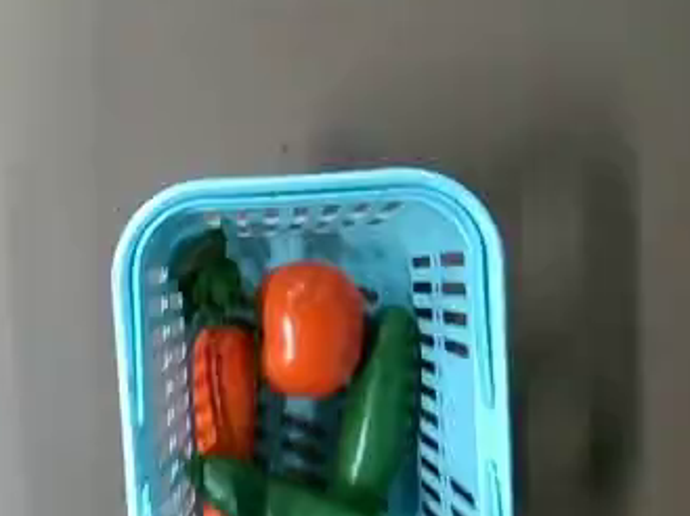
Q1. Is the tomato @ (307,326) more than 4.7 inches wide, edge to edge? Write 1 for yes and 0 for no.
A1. 0

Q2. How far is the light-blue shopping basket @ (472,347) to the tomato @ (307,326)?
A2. Approx. 4 inches.

